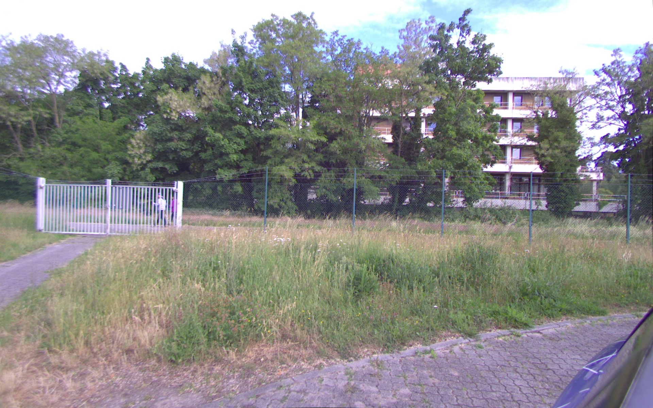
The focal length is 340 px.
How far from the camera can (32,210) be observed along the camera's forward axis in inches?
551

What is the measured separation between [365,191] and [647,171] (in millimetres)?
20323

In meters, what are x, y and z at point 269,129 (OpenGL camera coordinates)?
(-3.31, 4.28, -21.35)

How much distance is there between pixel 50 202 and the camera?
12.4 meters

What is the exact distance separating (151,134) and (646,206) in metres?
33.5

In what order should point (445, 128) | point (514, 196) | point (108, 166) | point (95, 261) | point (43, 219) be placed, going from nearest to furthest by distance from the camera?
1. point (95, 261)
2. point (43, 219)
3. point (445, 128)
4. point (108, 166)
5. point (514, 196)

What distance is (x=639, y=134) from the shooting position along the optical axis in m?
22.8

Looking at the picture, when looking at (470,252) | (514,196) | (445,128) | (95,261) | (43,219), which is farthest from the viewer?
(514,196)

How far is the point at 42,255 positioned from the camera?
8.07m

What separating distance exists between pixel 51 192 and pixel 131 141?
35.5 ft

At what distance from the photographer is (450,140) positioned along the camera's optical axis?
71.6ft

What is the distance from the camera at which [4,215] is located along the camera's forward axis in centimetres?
1403

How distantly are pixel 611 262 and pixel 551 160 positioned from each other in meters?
20.0

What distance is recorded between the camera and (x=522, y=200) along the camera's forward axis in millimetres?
35940

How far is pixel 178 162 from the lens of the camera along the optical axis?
27.6m

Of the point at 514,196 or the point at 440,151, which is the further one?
the point at 514,196

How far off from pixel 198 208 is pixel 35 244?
52.5 ft

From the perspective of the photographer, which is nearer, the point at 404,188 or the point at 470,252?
the point at 470,252

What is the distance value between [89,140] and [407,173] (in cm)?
2256

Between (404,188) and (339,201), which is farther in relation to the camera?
(404,188)

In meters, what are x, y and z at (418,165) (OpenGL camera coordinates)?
(5.38, 1.87, -18.81)

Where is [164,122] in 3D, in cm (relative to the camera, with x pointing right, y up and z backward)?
(-1064, 500, -2271)

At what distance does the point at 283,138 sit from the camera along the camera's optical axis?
19857 mm
